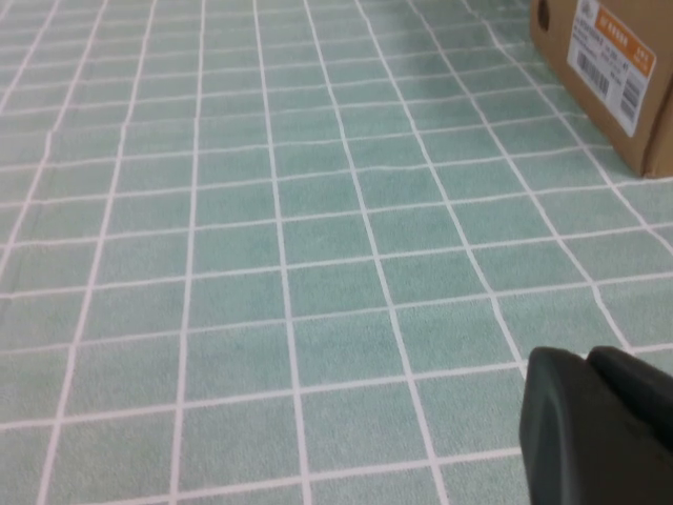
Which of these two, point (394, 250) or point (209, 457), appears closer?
point (209, 457)

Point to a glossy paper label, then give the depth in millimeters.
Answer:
[615, 58], 373 millimeters

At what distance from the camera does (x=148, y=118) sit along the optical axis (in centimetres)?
44.5

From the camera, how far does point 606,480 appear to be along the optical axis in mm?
68

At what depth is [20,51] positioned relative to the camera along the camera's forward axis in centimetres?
54.4

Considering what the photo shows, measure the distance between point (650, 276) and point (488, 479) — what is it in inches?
5.49

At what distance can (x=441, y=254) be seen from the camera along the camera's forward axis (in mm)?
323

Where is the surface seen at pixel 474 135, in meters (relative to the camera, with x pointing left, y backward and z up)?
(-0.092, -0.408, 0.081)

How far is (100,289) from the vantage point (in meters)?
0.315

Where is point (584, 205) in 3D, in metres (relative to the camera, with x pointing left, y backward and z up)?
(-0.137, -0.346, 0.031)

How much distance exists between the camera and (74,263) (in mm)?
331

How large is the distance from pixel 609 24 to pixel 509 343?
0.717 ft

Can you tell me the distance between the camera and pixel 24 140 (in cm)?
43.0

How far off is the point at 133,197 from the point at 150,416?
0.525 ft

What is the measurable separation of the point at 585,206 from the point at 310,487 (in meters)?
0.215

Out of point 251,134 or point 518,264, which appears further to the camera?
point 251,134

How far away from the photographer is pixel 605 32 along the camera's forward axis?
38.1 centimetres

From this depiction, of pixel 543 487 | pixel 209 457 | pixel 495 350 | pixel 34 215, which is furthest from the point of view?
pixel 34 215
